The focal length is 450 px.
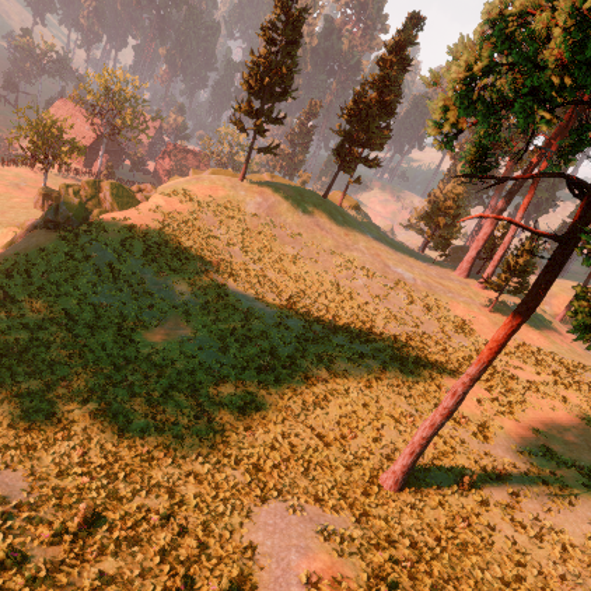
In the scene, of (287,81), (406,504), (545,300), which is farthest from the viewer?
(545,300)

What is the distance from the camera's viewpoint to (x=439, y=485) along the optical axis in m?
17.3

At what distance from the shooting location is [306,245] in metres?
39.1

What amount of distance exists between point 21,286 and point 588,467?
30.3m

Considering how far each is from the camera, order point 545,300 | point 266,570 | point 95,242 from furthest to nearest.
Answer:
1. point 545,300
2. point 95,242
3. point 266,570

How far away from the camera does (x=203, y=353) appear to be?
2294 cm

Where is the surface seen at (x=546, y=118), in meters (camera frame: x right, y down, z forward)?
(5.12, -3.59, 10.29)

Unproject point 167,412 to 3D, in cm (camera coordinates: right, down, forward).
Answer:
(-565, 514, 1874)

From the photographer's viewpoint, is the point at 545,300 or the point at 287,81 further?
the point at 545,300

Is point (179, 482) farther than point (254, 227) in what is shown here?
No

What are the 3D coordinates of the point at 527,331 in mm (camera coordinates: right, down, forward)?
(18614, 3126, 38418)

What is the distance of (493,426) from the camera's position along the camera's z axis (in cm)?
2144

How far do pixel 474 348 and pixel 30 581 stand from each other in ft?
98.7

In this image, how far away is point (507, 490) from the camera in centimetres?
1741

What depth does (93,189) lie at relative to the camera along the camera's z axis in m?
32.3

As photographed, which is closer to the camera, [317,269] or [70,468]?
[70,468]

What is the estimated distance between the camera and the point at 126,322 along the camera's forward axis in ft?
78.8

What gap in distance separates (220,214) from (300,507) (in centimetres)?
2768

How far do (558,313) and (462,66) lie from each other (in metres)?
59.8

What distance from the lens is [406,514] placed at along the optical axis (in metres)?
15.6

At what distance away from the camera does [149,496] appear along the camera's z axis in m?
14.1

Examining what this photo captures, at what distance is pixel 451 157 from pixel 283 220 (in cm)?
5674

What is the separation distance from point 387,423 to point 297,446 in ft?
14.9
